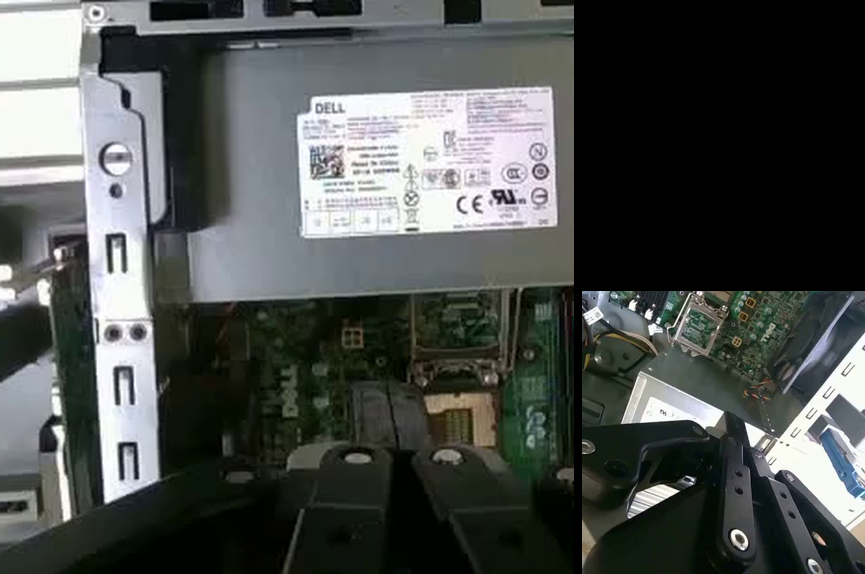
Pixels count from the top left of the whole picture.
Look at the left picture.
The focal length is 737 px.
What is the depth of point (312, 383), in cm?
36.9
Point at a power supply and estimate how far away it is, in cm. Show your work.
Pixel: (390, 170)
Edge pixels: (390, 37), (401, 292)
Size in the image = √((401 - 390)² + (292 - 37)²) = 255 px
Physical size ≈ 7.7 cm
Distance from the camera = focal length × physical size / size in the image = 737 × 7.7 / 255 = 22.3 cm
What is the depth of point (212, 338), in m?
0.32
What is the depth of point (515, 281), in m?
0.23
